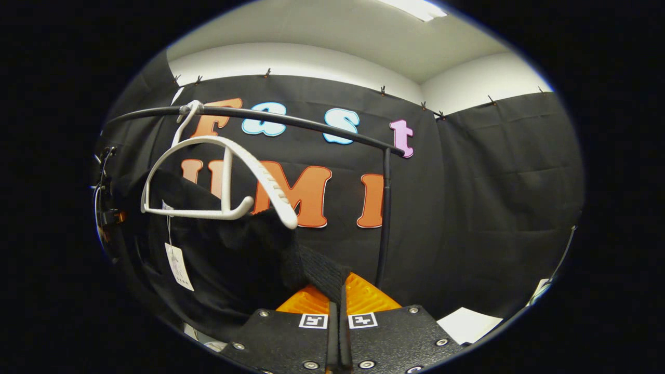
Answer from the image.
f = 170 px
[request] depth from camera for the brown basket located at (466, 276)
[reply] not visible
